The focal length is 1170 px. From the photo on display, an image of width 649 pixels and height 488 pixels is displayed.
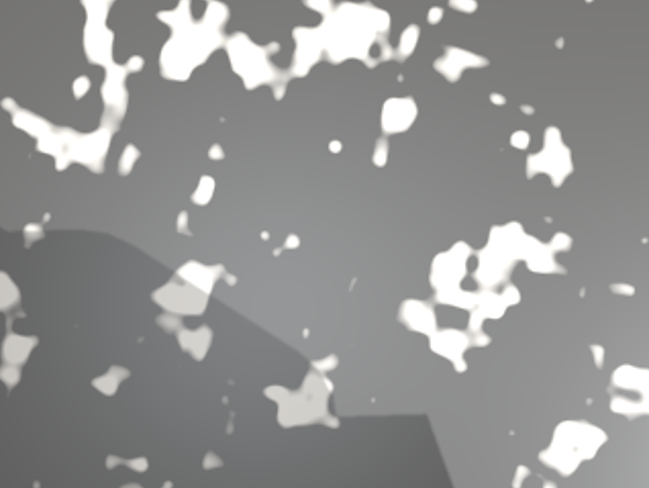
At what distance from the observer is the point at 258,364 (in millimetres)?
176

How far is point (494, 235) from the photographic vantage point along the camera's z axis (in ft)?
0.566

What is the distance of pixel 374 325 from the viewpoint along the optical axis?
17.4 cm

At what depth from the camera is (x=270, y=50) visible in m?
0.175

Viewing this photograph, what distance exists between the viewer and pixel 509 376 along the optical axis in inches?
6.79

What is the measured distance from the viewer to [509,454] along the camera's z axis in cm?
17.3

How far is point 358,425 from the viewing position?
17.5cm

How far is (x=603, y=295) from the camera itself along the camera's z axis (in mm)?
171
